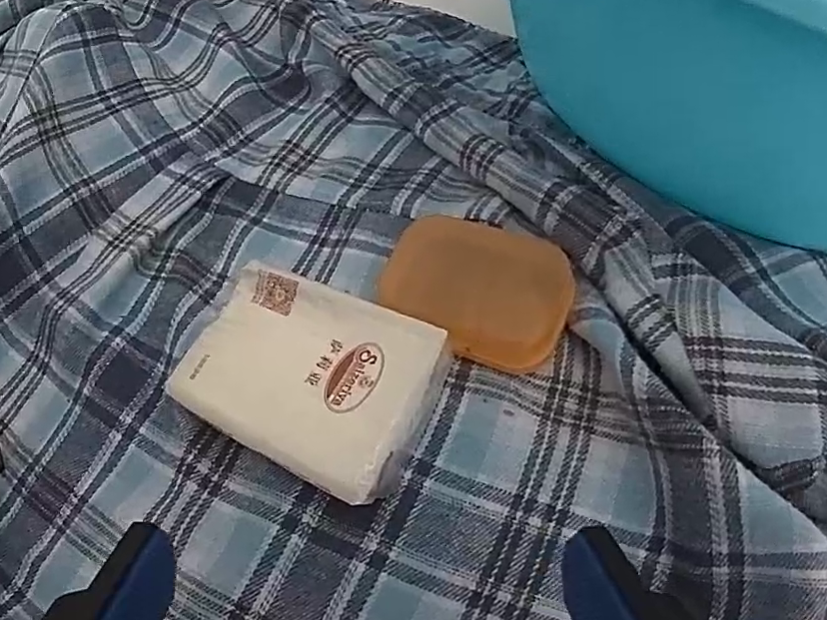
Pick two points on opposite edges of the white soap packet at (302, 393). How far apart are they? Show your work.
Real size ≈ 5.6 cm
Edges: (268, 458), (354, 297)
Apparent size = sqrt((354 - 268)^2 + (458 - 297)^2) = 183 px
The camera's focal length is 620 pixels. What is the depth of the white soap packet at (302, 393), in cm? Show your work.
Depth = focal length * real size / apparent size = 620 * 5.6 / 183 = 19.0 cm
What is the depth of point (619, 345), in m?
0.166
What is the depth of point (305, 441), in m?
0.172
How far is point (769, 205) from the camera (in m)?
0.167
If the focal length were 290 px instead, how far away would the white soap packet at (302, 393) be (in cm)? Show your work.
Depth = focal length * real size / apparent size = 290 * 5.6 / 183 = 8.9 cm
